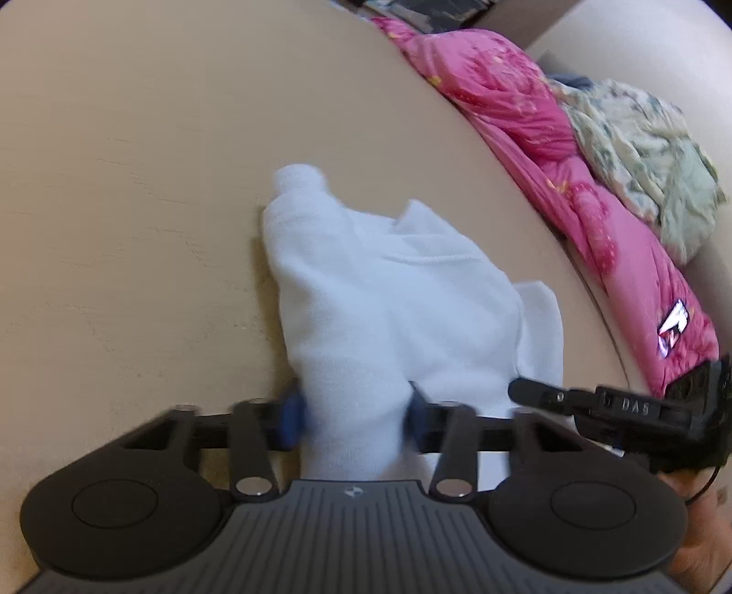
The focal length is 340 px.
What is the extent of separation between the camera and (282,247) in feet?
0.499

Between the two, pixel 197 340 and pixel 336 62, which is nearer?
pixel 197 340

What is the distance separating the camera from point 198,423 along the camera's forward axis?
0.281 ft

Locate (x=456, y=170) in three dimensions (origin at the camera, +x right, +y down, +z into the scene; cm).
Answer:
(15.0, -20.6, 47.9)

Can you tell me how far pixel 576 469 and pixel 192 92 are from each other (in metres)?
0.319

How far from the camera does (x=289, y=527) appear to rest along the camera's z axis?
50 millimetres

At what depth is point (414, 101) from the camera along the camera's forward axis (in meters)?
0.578

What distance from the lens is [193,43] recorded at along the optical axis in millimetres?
253

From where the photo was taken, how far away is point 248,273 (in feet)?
0.546

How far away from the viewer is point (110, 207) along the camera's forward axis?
0.132m

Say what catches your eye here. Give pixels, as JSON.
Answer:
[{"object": "small white garment", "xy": [389, 310]}]

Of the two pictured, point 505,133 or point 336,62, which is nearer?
point 336,62

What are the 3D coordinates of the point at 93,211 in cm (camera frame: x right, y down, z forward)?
(-13.0, -4.6, 12.5)

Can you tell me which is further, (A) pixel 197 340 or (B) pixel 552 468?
(A) pixel 197 340

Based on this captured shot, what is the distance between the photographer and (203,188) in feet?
0.572

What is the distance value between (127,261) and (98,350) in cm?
4.5

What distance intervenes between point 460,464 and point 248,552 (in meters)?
0.049

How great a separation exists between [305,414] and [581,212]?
0.855 metres
